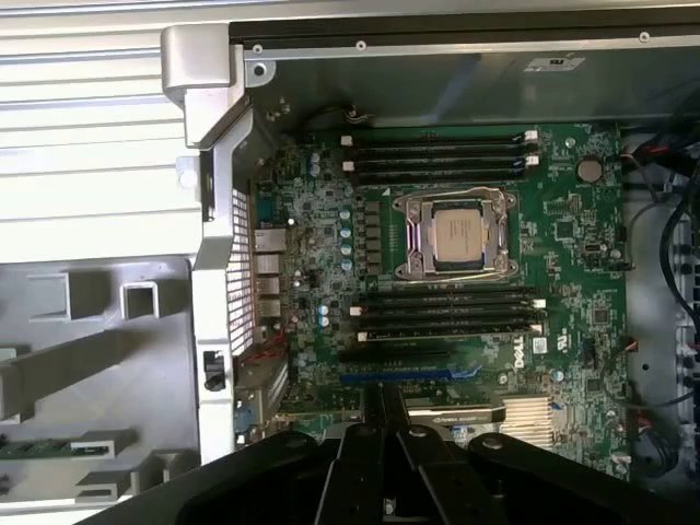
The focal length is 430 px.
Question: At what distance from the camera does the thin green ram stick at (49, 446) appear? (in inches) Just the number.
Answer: 14.2

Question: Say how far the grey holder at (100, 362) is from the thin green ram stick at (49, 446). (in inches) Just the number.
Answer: 3.8

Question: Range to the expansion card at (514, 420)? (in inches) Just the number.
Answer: 13.9

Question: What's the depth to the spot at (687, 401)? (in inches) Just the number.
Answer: 13.9

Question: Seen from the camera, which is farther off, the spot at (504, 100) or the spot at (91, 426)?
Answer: spot at (91, 426)

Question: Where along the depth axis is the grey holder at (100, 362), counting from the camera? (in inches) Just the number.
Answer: 13.4

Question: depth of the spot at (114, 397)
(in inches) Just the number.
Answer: 14.7

